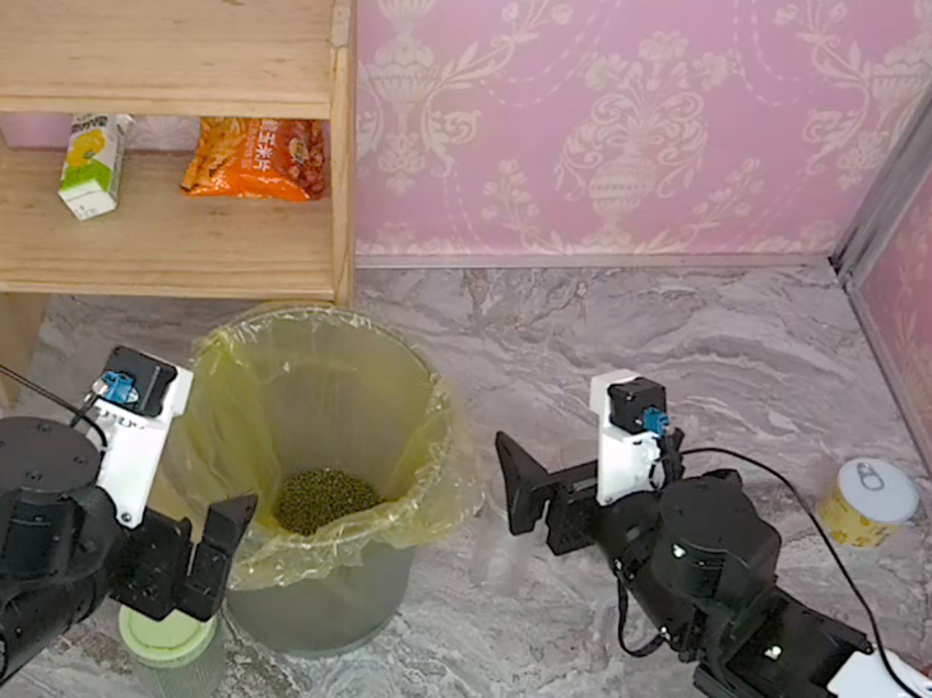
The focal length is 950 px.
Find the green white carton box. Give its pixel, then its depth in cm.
(89, 184), 94.2 cm
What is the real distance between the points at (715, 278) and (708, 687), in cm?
72.9
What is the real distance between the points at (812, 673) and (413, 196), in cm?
74.9
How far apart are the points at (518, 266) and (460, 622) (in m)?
0.498
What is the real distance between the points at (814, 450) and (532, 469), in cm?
52.4
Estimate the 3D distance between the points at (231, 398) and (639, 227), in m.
0.655
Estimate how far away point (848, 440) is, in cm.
105.6
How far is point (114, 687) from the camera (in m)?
0.889
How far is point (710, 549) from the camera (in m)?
0.559
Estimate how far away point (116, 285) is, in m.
0.921
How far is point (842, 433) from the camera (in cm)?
106.6
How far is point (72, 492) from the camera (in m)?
0.414
